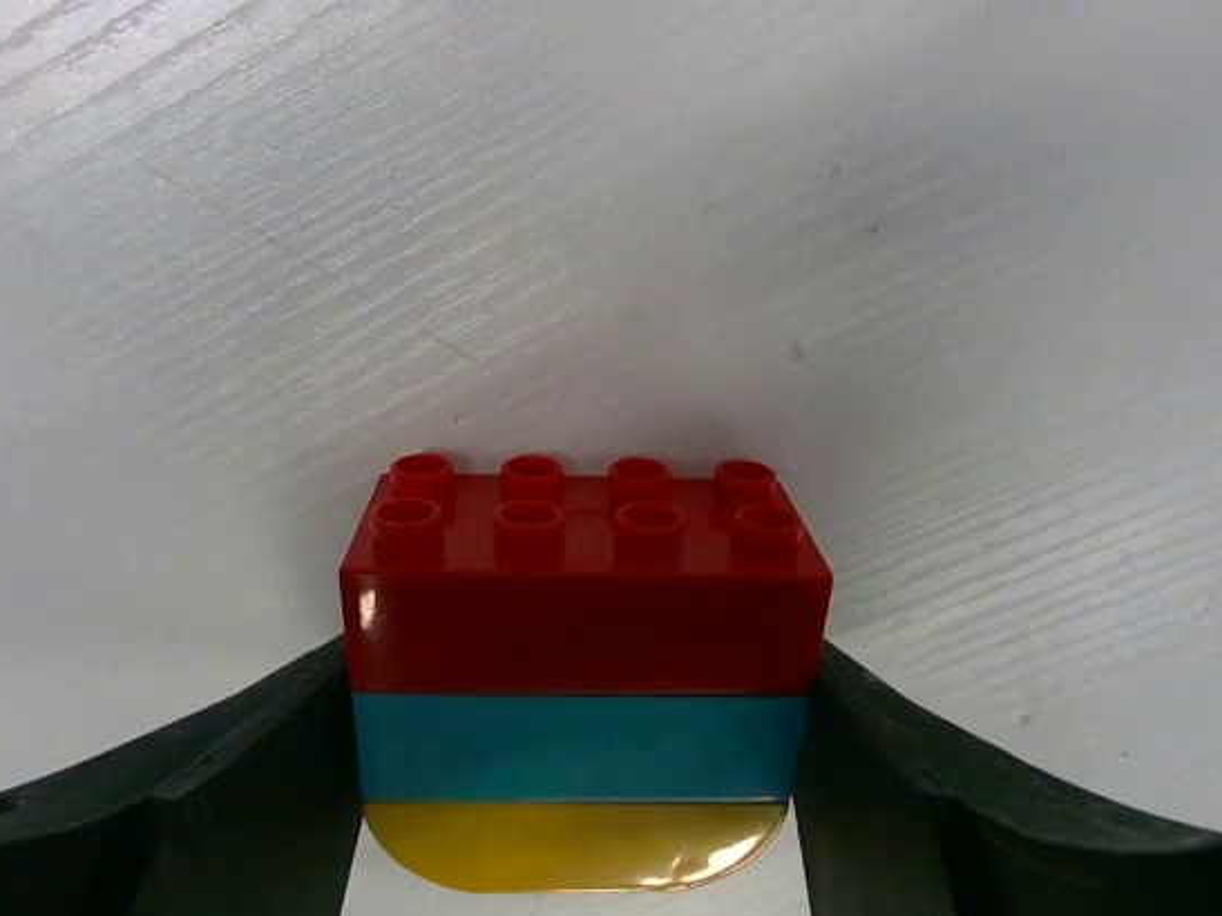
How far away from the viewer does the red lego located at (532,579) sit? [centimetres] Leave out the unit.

10.8

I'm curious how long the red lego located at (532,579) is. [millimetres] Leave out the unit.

62

